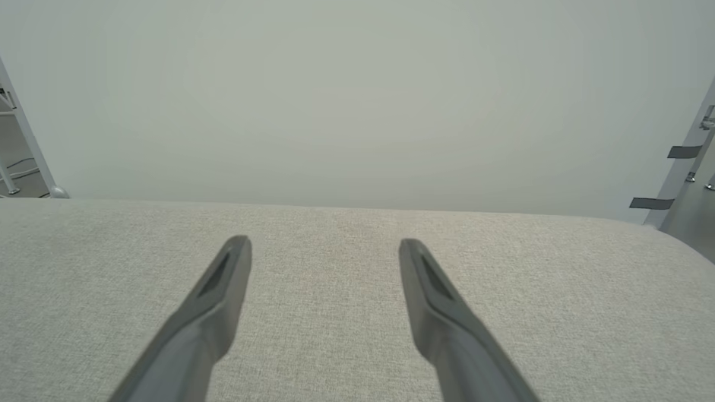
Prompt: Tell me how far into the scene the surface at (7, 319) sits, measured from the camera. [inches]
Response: 10.9

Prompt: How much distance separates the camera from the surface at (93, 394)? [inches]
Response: 9.0

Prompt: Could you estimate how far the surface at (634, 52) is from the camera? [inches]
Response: 22.1

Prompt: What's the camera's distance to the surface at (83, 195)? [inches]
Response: 30.0

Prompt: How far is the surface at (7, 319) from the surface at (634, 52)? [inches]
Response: 31.6

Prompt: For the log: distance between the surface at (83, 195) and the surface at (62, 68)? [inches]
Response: 11.2

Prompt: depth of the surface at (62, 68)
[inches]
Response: 24.2

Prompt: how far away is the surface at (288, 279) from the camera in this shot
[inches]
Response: 13.4

